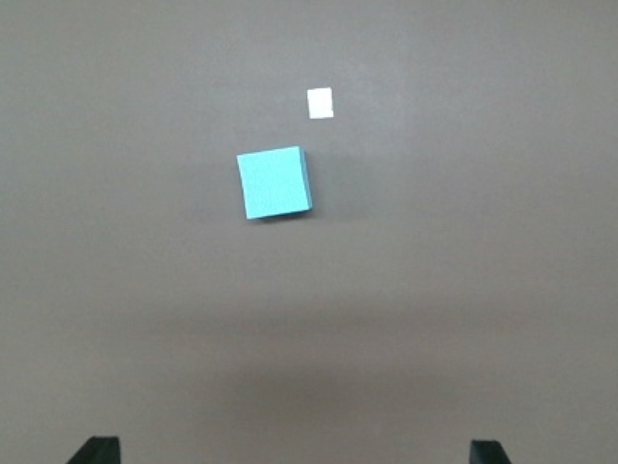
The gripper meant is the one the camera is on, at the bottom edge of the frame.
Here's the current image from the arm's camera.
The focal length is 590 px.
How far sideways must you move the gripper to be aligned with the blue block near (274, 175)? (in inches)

Left: 1.8 in

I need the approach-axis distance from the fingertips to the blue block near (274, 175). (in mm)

399 mm

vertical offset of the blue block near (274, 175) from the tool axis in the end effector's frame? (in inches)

Up: 3.0 in

